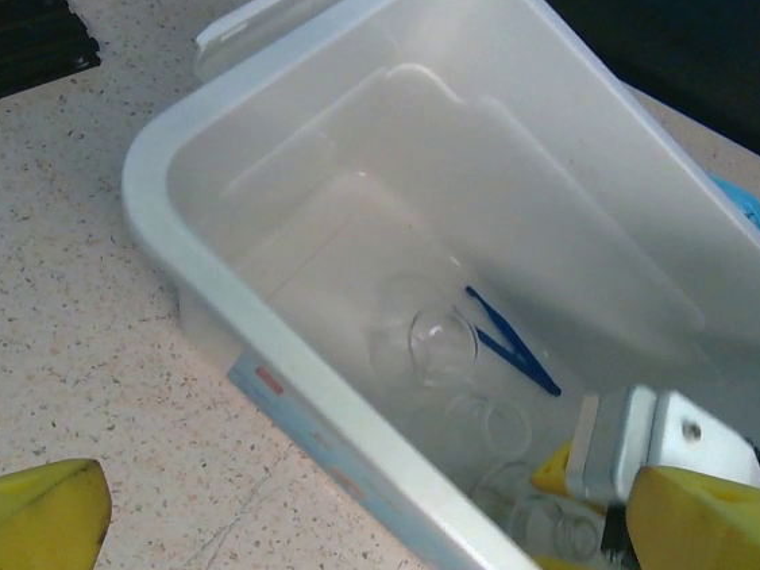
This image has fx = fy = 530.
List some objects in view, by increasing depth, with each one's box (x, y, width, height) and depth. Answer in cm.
clear plastic cup: [468, 462, 64, 69]; 34.4 cm
clear plastic cup: [405, 390, 126, 102]; 36.6 cm
clear plastic cup: [370, 305, 109, 83]; 38.0 cm
blue object: [466, 286, 96, 111]; 40.2 cm

